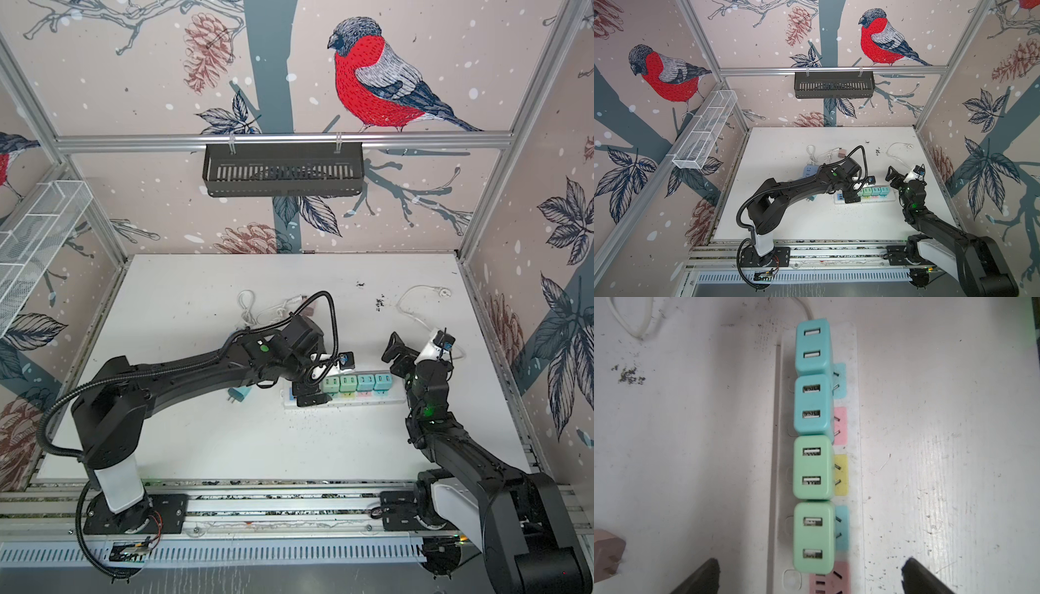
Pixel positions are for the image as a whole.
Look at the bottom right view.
The lateral offset of the green plug near [812, 536] from the gripper fingertips is 0.1 inches right.
Compared with the fingertips, the power strip near [856, 476] sits off to the side by 1.6 inches right.
Ignoring sideways offset, the power strip near [856, 476] is ahead of the fingertips along the gripper's pointing direction by 3.1 inches.
